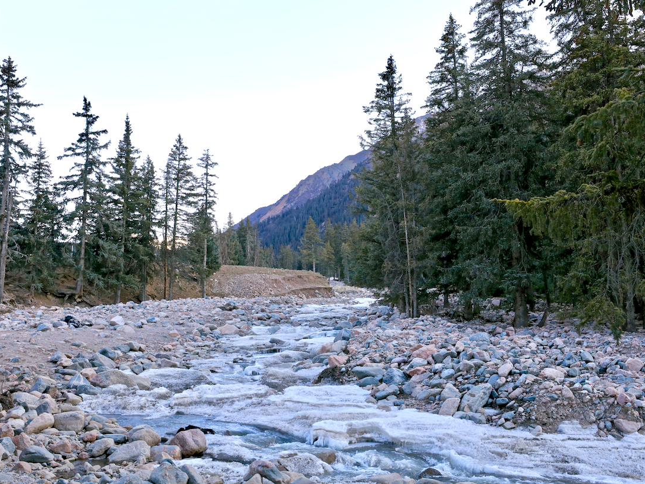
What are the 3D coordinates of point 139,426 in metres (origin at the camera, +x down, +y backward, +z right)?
(2.49, -5.78, -2.46)

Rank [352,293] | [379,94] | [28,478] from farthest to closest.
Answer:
[352,293], [379,94], [28,478]

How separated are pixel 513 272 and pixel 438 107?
9.88 meters

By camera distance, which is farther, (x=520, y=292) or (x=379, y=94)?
(x=379, y=94)

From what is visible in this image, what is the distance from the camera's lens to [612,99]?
1125 cm

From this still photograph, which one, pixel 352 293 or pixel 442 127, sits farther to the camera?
pixel 352 293

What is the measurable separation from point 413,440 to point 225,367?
6166 mm

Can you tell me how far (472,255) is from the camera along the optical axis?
15219mm

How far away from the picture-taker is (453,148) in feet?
53.8

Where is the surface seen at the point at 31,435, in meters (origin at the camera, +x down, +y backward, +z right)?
(2.41, -5.35, -3.62)

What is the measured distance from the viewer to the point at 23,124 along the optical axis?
927 inches

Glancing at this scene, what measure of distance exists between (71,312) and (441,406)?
17.6 m

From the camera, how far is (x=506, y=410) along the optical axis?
6.44 meters

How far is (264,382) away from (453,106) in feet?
45.6

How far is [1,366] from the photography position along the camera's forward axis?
8350 mm

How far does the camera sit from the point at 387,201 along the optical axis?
16964 millimetres

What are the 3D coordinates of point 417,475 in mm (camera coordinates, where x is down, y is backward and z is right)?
(2651, -4821, 1081)

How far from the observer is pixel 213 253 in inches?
1669

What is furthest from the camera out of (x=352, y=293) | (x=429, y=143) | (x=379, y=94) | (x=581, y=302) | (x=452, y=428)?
(x=352, y=293)

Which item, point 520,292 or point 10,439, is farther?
point 520,292

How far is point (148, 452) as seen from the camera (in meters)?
5.05

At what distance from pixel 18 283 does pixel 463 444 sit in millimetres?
31100

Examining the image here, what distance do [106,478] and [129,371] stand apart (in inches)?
223
